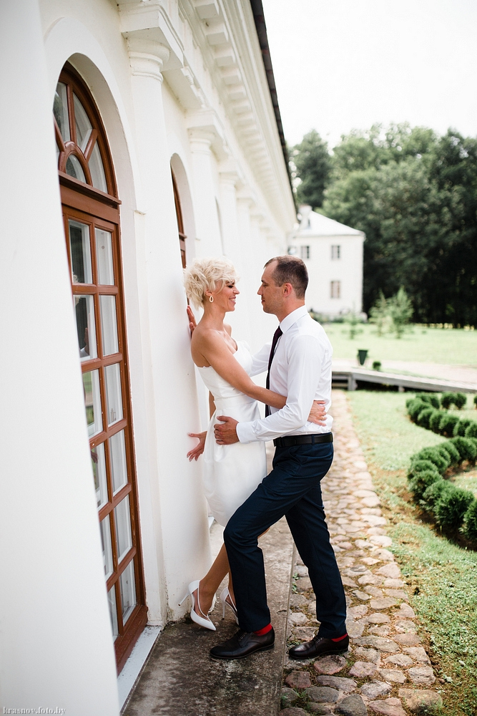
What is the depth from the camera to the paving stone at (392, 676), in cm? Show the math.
Edge pixels: (379, 674), (405, 676)
Actual span parallel to the image plane ≈ 16.3 cm
Span in pixels = √((405 - 379)² + (676 - 674)²) = 26 px
Focal length ≈ 500 px
Depth = focal length × actual span / span in pixels = 500 × 16.3 / 26 = 313.5 cm
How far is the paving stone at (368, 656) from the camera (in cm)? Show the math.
Edge pixels: (353, 649), (380, 658)
Actual span parallel to the image plane ≈ 18.4 cm
Span in pixels = √((380 - 353)² + (658 - 649)²) = 28 px
Depth = focal length × actual span / span in pixels = 500 × 18.4 / 28 = 328.6 cm
